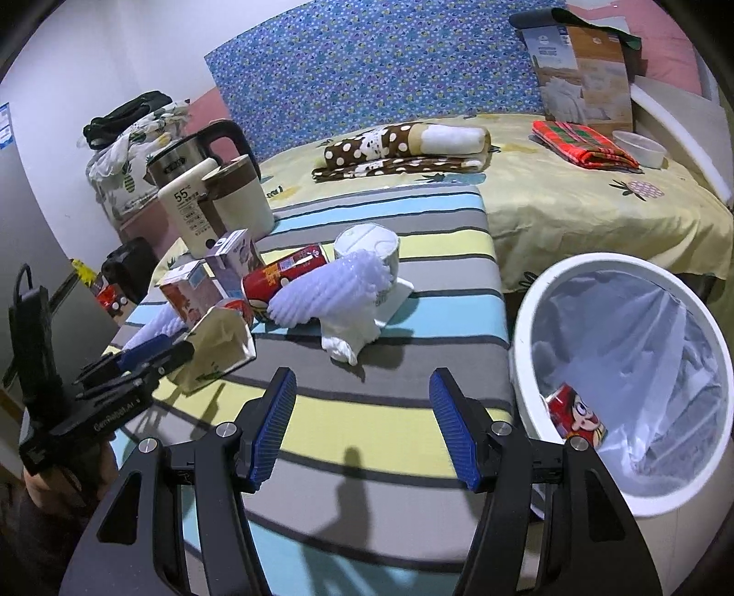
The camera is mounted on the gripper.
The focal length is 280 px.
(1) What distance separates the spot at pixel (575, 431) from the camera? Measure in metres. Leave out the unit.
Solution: 0.197
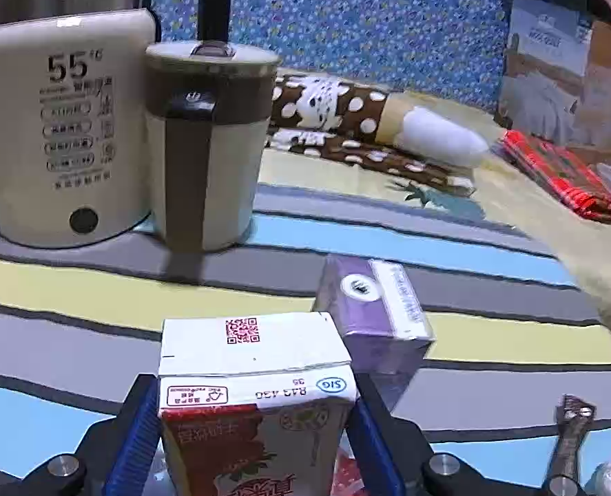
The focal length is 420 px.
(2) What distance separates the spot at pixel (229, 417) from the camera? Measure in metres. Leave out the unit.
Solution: 0.094
